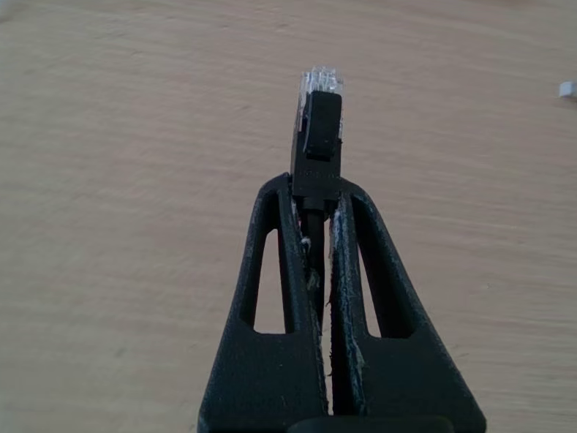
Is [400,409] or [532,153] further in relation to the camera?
[532,153]

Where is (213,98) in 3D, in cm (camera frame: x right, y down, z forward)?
(-4.4, -6.9, 27.5)

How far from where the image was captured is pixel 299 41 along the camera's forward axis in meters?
0.297

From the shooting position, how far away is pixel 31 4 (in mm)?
269

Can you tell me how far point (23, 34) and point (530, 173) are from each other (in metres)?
0.317

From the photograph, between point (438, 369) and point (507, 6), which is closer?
point (438, 369)

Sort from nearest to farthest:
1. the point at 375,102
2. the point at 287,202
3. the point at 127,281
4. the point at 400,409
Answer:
the point at 400,409
the point at 287,202
the point at 127,281
the point at 375,102

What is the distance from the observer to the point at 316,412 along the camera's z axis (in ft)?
0.234

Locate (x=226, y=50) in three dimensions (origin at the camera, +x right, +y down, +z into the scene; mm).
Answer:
(-38, -100, 285)

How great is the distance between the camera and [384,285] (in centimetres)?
10.0

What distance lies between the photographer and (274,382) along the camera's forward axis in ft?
0.250

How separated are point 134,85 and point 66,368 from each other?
155mm

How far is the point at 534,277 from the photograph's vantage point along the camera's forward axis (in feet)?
0.937

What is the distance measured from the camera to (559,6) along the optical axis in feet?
1.154

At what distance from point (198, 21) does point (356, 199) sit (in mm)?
215

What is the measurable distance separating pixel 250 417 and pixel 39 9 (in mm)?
286

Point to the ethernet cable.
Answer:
[317, 131]

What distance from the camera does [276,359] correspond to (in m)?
0.080
